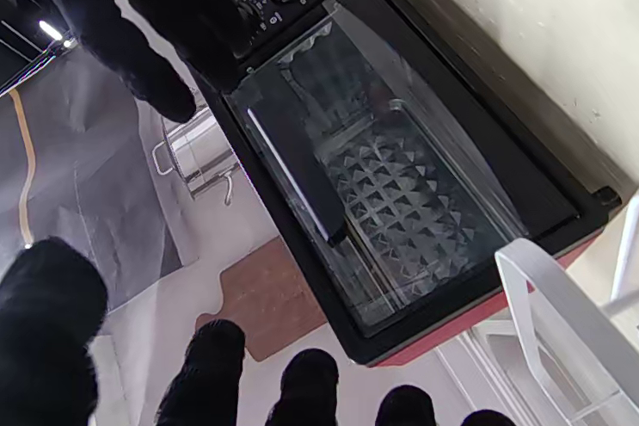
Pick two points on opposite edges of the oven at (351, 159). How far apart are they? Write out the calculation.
Real size ≈ 17.5 cm
Endpoints: (272, 218), (470, 71)
Size in pixels = √((470 - 272)² + (218 - 71)²) = 247 px
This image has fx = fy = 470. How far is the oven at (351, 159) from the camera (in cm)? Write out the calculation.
Depth = focal length × real size / size in pixels = 470 × 17.5 / 247 = 33.3 cm
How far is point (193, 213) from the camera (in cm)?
76.3
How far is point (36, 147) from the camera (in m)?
1.04
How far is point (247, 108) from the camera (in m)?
0.39
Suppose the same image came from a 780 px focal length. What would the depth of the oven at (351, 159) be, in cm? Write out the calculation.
Depth = focal length × real size / size in pixels = 780 × 17.5 / 247 = 55.3 cm
